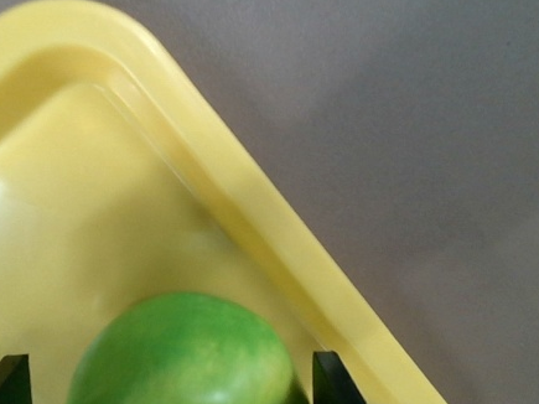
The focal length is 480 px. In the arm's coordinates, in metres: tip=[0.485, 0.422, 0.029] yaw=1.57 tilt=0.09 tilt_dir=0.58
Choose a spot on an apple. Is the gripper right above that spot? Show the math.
Apple: pixel (190, 390)
Where the gripper would land: (172, 362)
Gap right in the image ≈ 0.005 m
Gap up in the image ≈ 0.012 m (measured parallel to the ground, though from here the point appears below the landing spot)
Image right, in the arm's axes = (cos(yaw), sin(yaw)) = (cos(1.57), sin(1.57)) = (0.001, 1.000)
Image up, in the arm's axes = (-sin(yaw), cos(yaw)) = (-1.000, 0.001)
Move = gap right × image right + gap up × image up = 0.005 × (0.001, 1.000) + 0.012 × (-1.000, 0.001) = (-0.012, 0.005) m
New position = tip + move = (0.485, 0.422) + (-0.012, 0.005) = (0.473, 0.427) m
Distance to move = √((-0.012)² + 0.005²) = 0.013 m
Lined up (within 0.02 m)? 0.013 < 0.02, so yes
